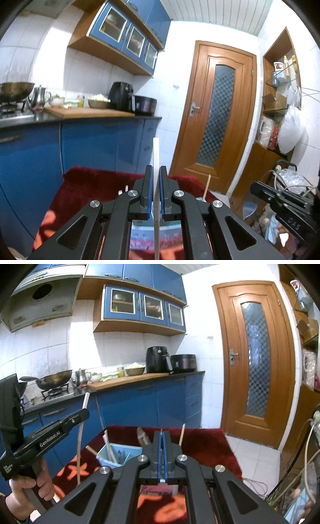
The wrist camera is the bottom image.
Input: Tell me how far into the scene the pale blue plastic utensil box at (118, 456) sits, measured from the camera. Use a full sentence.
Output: The scene depth at the pale blue plastic utensil box at (118, 456) is 30 cm.
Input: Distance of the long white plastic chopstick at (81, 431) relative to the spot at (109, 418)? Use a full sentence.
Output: The actual distance between the spot at (109, 418) and the long white plastic chopstick at (81, 431) is close to 61 cm.
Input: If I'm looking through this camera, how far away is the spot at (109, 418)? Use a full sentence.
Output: The spot at (109, 418) has a depth from the camera of 75 cm.
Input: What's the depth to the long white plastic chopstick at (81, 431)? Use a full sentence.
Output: The distance from the camera to the long white plastic chopstick at (81, 431) comes out to 17 cm.
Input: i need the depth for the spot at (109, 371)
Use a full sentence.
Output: The distance between the lens and the spot at (109, 371) is 116 cm.
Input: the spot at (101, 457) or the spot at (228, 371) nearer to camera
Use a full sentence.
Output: Between the spot at (101, 457) and the spot at (228, 371), the lens is nearest to the spot at (101, 457).
